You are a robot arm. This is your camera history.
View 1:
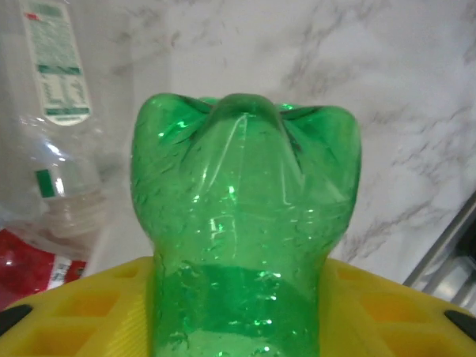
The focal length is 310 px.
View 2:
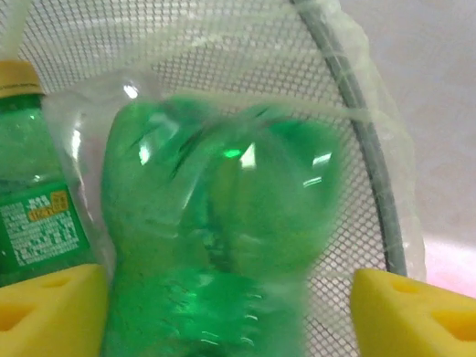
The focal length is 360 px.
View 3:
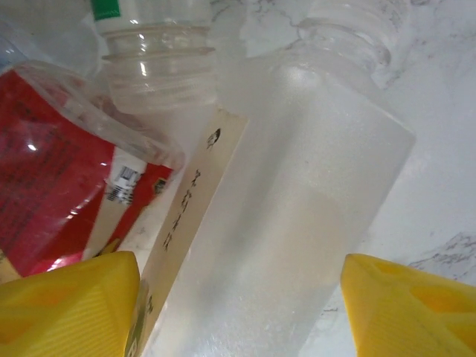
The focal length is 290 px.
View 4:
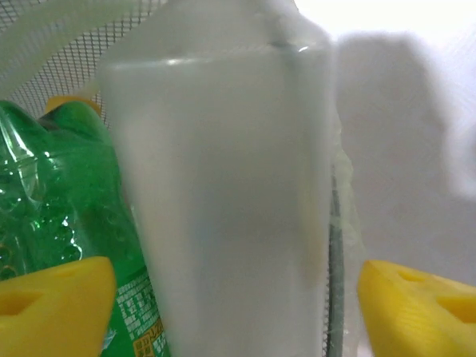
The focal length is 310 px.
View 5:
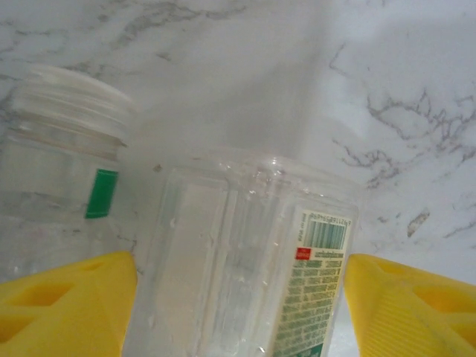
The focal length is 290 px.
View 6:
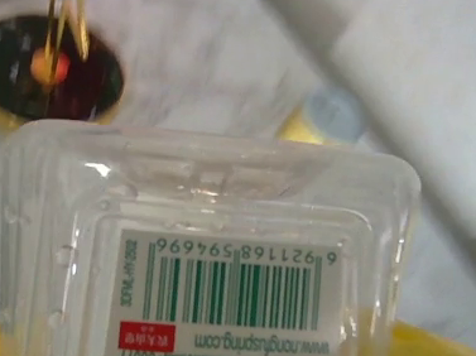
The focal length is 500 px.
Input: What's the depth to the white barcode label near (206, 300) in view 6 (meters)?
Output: roughly 0.062 m
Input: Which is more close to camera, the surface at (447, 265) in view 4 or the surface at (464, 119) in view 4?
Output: the surface at (464, 119) in view 4
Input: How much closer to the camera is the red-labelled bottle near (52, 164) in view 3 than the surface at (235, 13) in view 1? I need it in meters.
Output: 0.215 m
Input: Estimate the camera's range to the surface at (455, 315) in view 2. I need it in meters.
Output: roughly 0.072 m
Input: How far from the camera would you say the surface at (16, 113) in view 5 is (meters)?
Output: roughly 0.100 m
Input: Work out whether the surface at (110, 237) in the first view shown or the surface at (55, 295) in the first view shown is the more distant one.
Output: the surface at (110, 237) in the first view shown
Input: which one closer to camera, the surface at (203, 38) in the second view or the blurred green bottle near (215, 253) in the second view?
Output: the blurred green bottle near (215, 253) in the second view
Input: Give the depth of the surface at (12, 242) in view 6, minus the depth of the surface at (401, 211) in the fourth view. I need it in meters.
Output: -0.258 m
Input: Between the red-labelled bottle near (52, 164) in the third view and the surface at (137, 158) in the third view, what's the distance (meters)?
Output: roughly 0.022 m
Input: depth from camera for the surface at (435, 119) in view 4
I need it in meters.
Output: roughly 0.276 m
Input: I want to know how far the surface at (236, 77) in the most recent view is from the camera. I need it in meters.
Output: roughly 0.603 m
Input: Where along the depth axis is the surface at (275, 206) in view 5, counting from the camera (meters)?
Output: roughly 0.110 m
